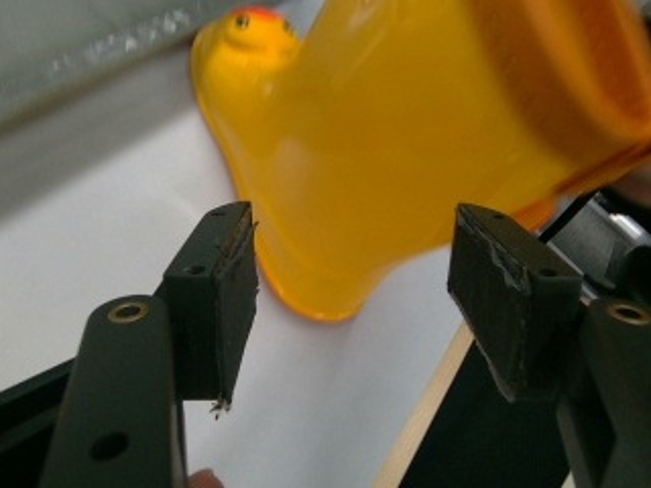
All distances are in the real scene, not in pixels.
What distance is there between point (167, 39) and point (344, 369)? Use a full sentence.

Between point (167, 39) and point (344, 369), the distance is 24 cm.

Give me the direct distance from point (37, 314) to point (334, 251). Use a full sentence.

Point (37, 314) and point (334, 251) are 14 cm apart.

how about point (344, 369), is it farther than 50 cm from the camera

No.

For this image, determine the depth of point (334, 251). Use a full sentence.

Looking through the camera, point (334, 251) is about 22 cm away.

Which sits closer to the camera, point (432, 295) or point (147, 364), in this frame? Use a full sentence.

Between point (147, 364) and point (432, 295), the nearer to the camera turns out to be point (147, 364).

